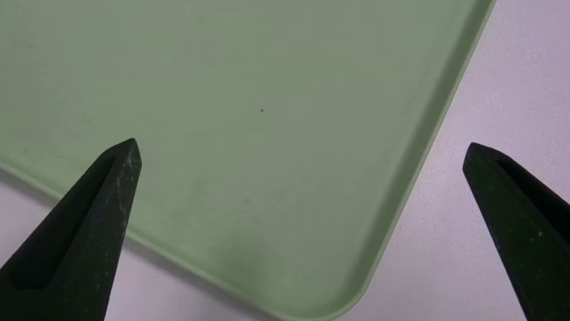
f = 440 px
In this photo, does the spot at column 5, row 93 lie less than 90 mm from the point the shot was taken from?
no
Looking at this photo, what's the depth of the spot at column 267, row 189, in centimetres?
It's roughly 22.3 cm from the lens.
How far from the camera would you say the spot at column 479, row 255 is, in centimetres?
It's about 24.0 cm away.
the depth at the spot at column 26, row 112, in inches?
Approximately 8.2 in.
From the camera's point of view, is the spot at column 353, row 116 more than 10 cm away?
yes
